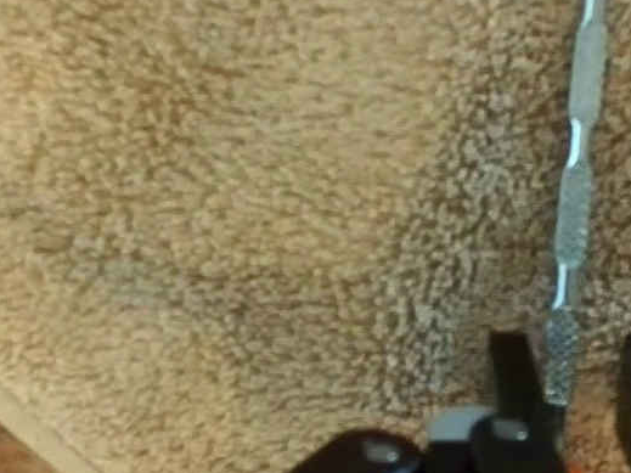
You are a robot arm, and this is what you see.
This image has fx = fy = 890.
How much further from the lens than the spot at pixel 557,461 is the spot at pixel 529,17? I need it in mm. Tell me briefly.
My estimate is 54 millimeters.
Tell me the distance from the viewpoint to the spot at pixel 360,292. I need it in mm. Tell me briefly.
That's 168 millimeters.
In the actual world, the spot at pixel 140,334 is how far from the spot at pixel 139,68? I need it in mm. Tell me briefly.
Just about 49 millimeters.
